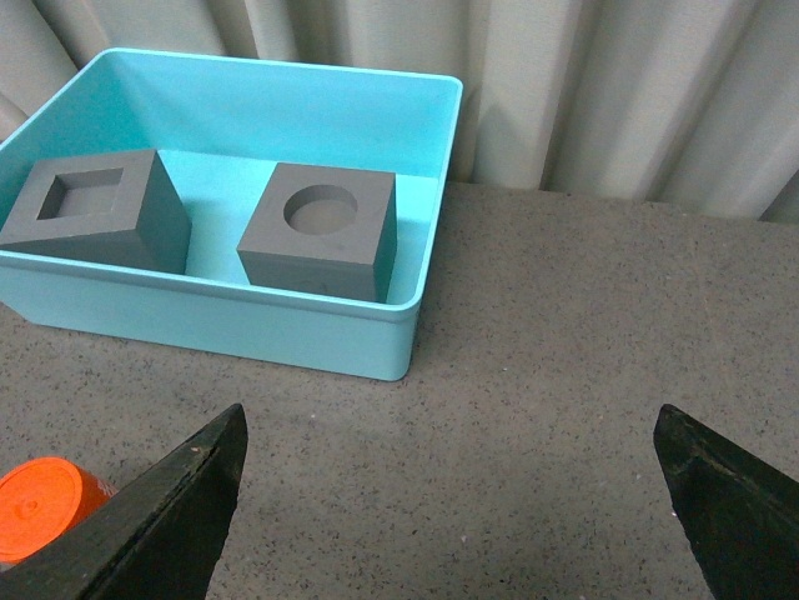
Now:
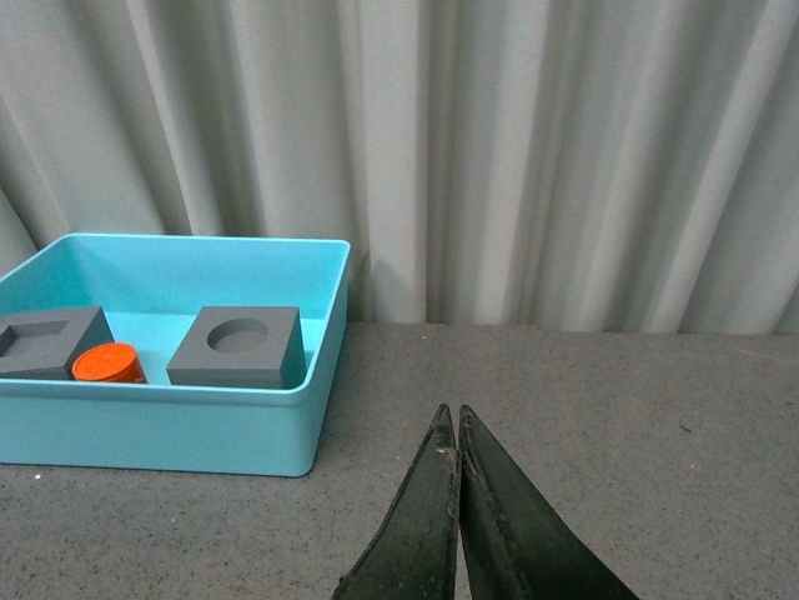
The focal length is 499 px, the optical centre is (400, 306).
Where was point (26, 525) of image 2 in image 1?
[109, 404]
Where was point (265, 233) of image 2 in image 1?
[350, 58]
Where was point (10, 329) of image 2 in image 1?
[58, 180]
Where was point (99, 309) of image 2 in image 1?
[154, 154]
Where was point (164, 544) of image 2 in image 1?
[249, 444]
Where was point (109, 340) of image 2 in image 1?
[172, 194]
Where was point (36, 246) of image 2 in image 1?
[76, 61]
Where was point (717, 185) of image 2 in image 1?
out of view
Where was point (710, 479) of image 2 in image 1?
out of view
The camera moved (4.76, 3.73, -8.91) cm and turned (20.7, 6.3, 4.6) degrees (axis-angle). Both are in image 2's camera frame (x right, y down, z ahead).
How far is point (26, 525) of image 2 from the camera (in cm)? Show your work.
Match in image 1: (109, 404)
Lens distortion: small
Without the rotation = (109, 404) rotated by (-20.7, -6.3, -4.6) degrees = (-11, 668)
Parallax in y = 668 - 525 = 143 px
Pixels from centre = 668 - 306 = 362 px
Depth = (focal length × move down - pixels from centre × move ahead) / parallax = (499 × 3.73 - 362 × (-8.91)) / 143 = (1861.27 - (-3225.42)) / 143 = 5086.69 / 143 = 35.6 cm
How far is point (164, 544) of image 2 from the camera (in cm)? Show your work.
Match in image 1: (249, 444)
Lens distortion: small
Without the rotation = (249, 444) rotated by (-20.7, -6.3, -4.6) degrees = (171, 702)
Parallax in y = 702 - 544 = 158 px
Pixels from centre = 702 - 306 = 396 px
Depth = (focal length × move down - pixels from centre × move ahead) / parallax = (499 × 3.73 - 396 × (-8.91)) / 158 = (1861.27 - (-3528.36)) / 158 = 5389.63 / 158 = 34.1 cm
